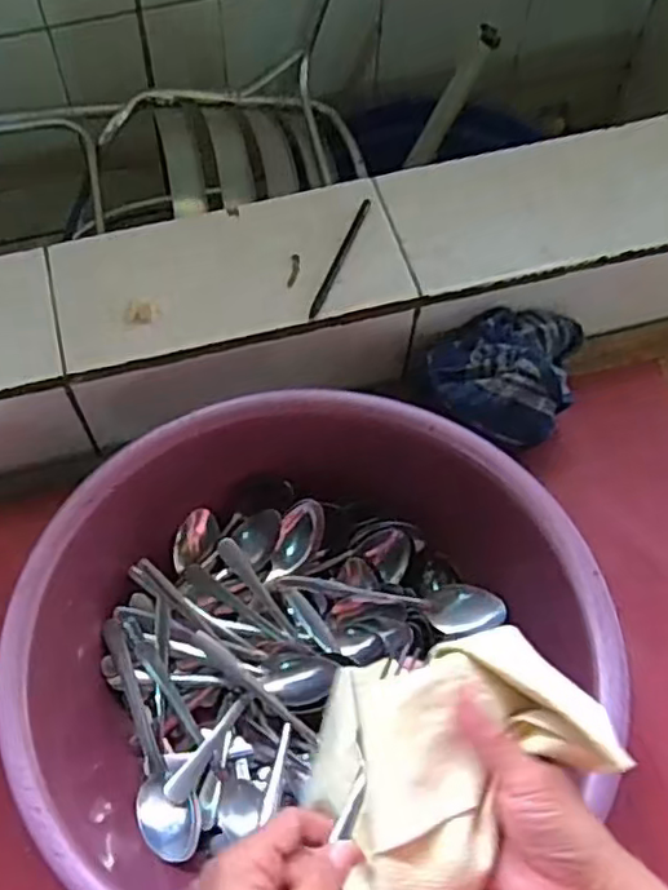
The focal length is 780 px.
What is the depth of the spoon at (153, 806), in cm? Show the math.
Opposite edges: (108, 620), (182, 864)
Physical size parallel to the image plane ~ 18.8 cm
Apparent size = sqrt((182 - 108)**2 + (864 - 620)**2) = 255 px
Depth = focal length * physical size / apparent size = 780 * 18.8 / 255 = 57.5 cm
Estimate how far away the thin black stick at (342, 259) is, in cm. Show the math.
Opposite edges: (369, 198), (310, 320)
Physical size parallel to the image plane ~ 11.5 cm
Apparent size = sqrt((369 - 310)**2 + (320 - 198)**2) = 136 px
Depth = focal length * physical size / apparent size = 780 * 11.5 / 136 = 66.0 cm
